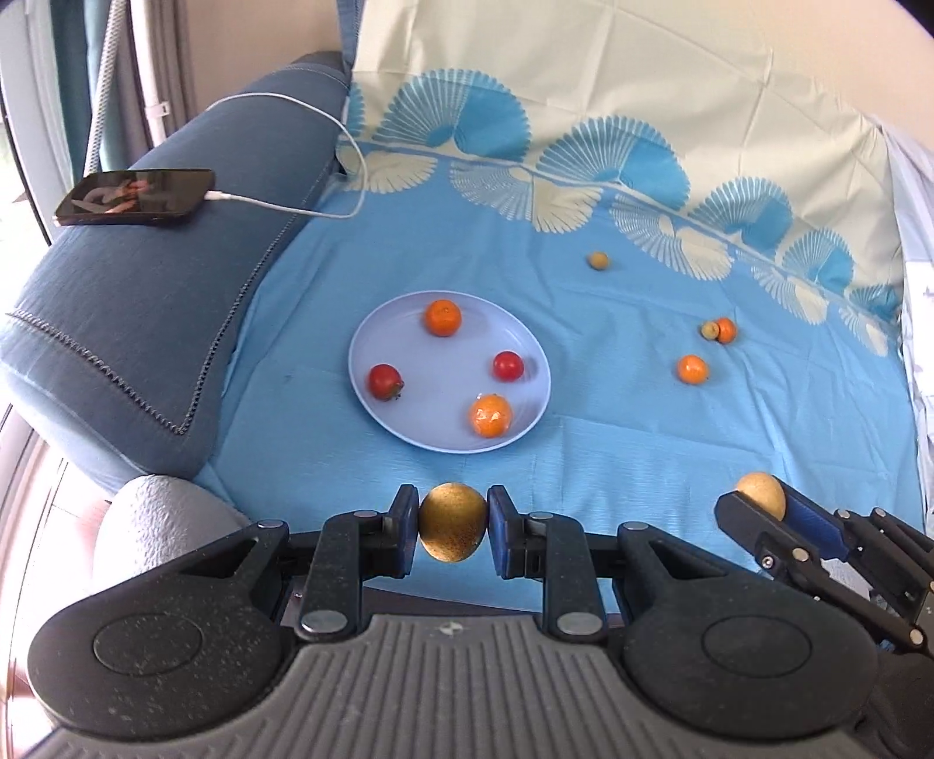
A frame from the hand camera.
### Would pulling the phone to the right bring it closer to the centre of the photo?
yes

### Is the phone closer to the image's right edge than to its left edge?
no

### Scanned at equal distance, which of the plate at <445, 372> or the orange at <491, 412> would fill fewer pixels of a time-of-flight sensor's image?
the orange

### Looking from the bottom of the picture upward, is the orange at <491, 412> seen later than the phone?
no

### Suppose both were swapped for identical balls at the same spots. Which ball would appear larger, the speckled yellow-brown round fruit at <452, 515> or the phone?
the speckled yellow-brown round fruit

### For the sentence 'the orange at <491, 412> is ___ than the plate at <445, 372>', which word would give a correct statement, bigger or smaller?
smaller

